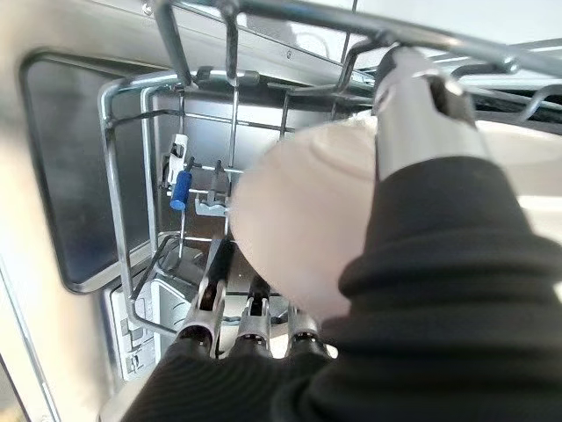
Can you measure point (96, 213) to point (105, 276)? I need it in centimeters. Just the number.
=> 5.9
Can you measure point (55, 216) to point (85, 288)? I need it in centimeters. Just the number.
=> 6.9
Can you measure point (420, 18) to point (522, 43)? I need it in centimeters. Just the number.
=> 14.1
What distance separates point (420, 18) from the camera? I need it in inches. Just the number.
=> 12.0
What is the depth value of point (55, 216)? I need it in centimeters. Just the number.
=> 18.7
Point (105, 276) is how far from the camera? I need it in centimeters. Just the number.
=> 23.5
